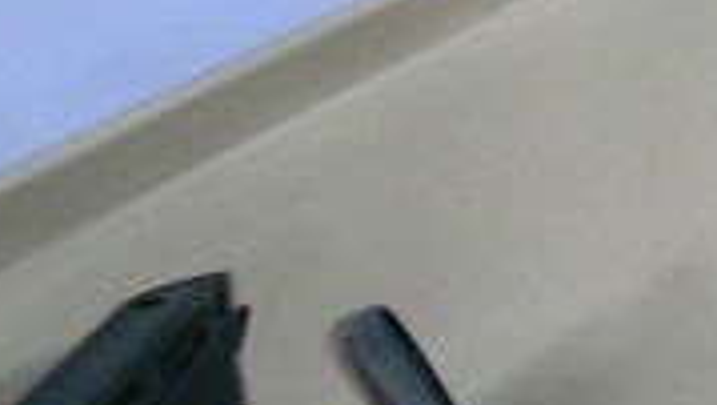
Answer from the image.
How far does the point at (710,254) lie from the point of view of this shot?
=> 14.9 centimeters.
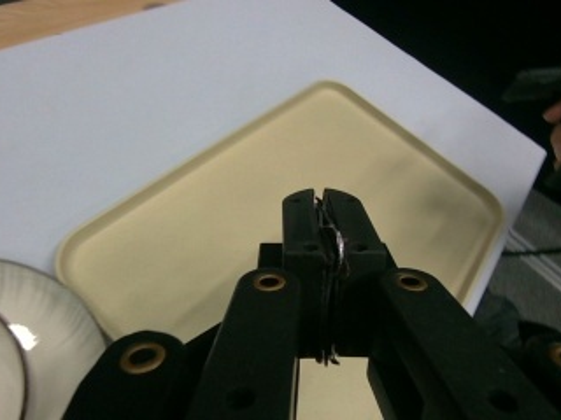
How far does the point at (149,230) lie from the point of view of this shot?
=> 30.2 centimeters.
